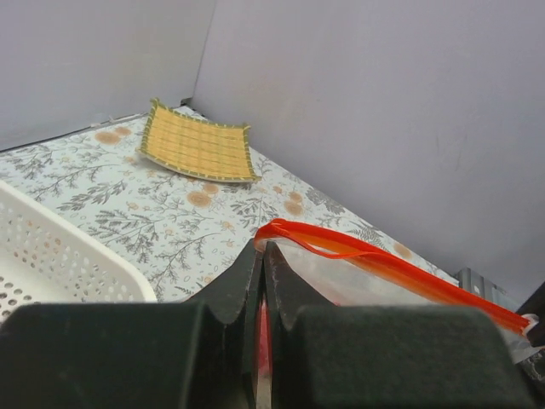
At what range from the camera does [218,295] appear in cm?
8.4

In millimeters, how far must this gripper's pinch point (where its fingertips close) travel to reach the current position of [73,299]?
279

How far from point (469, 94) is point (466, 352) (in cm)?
66.5

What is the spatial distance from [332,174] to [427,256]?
10.65 inches

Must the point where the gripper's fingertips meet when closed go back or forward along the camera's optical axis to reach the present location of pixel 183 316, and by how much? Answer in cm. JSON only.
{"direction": "back", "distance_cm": 11.6}

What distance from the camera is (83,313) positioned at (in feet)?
0.109

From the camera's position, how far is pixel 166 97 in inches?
29.68

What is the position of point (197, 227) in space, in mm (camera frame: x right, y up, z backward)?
(-101, -29, -499)

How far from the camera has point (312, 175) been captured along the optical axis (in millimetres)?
764

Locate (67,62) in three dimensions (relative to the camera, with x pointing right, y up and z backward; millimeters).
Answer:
(-302, 221, -503)

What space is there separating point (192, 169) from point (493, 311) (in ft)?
1.584

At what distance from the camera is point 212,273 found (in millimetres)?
446

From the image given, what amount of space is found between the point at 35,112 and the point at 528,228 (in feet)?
2.835

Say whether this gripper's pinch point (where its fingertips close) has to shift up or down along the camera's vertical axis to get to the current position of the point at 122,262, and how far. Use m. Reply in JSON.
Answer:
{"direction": "down", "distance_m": 0.032}

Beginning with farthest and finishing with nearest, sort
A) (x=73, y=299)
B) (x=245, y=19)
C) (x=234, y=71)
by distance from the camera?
(x=234, y=71)
(x=245, y=19)
(x=73, y=299)

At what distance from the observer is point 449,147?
2.017 feet

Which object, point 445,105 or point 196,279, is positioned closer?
point 196,279

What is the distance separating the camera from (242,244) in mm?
508

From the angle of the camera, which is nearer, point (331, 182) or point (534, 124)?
point (534, 124)

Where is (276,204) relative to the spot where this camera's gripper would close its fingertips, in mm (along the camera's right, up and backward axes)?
(21, 25, -473)

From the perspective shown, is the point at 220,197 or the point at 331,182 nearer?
the point at 220,197

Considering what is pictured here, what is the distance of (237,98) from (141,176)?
342 millimetres

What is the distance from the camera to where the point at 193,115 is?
30.92 inches

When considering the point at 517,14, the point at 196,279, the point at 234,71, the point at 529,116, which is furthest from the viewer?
the point at 234,71

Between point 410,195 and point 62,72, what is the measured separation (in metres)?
0.658

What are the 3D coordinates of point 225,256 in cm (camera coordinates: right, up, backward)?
(-5.8, -6.9, -47.7)

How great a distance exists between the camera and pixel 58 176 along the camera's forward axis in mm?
471
